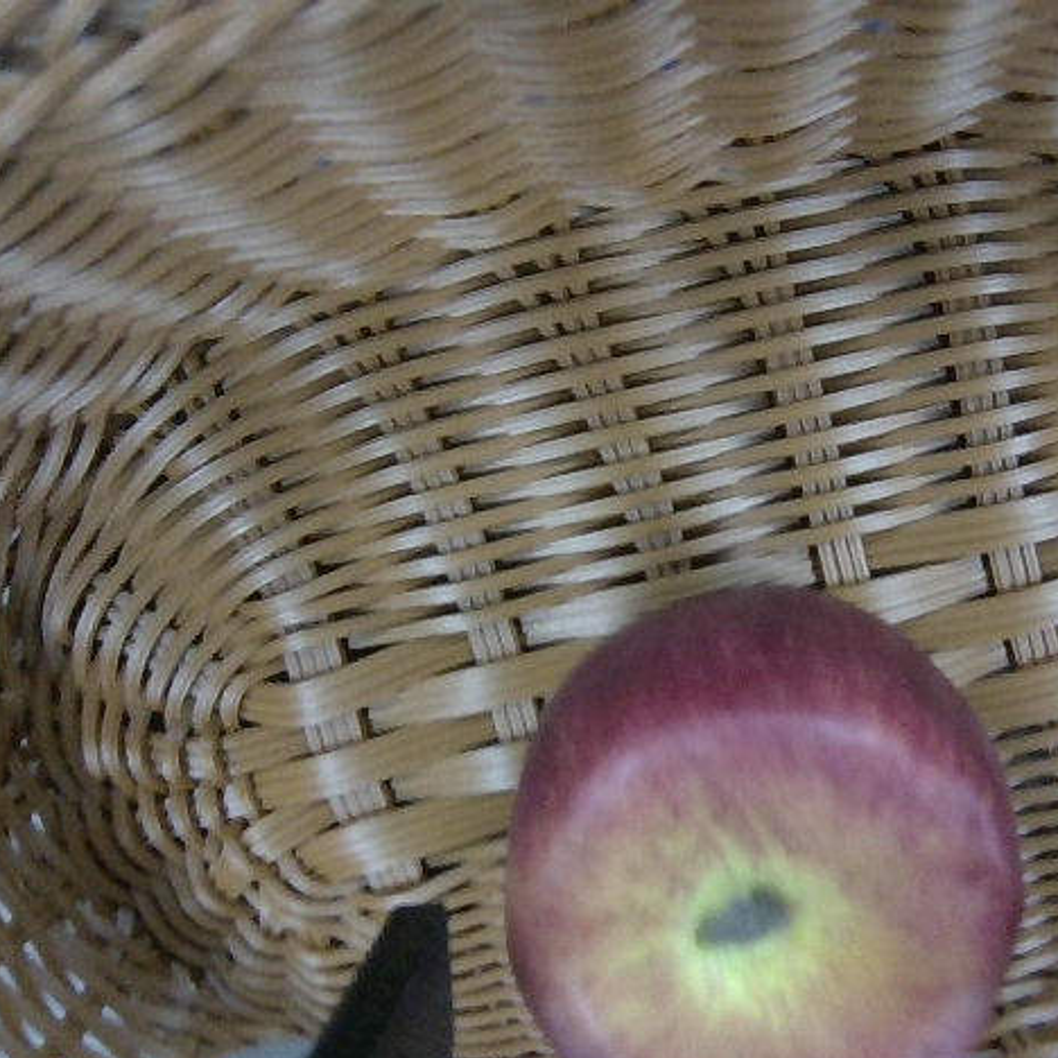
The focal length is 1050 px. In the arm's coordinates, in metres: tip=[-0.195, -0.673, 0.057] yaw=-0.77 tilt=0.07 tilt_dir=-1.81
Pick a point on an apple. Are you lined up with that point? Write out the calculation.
Apple: pixel (762, 887)
Going straight down, the gripper lands at: (762, 920)
Offset right in the picture ~ -0.003 m
Offset up in the picture ~ 0.018 m
Picture right, in the arm's axes = (cos(yaw), sin(yaw)) = (cos(-0.77), sin(-0.77)) = (0.718, -0.696)
Picture up, in the arm's axes = (-sin(yaw), cos(yaw)) = (0.696, 0.718)
Move = offset right * picture right + offset up * picture up = -0.003 * (0.718, -0.696) + 0.018 * (0.696, 0.718) = (0.010, 0.015) m
Target = tip + move = (-0.195, -0.673) + (0.010, 0.015) = (-0.185, -0.658) m
Distance to move = sqrt(0.010**2 + 0.015**2) = 0.018 m
Lined up (within 0.02 m)? 0.018 < 0.02, so yes
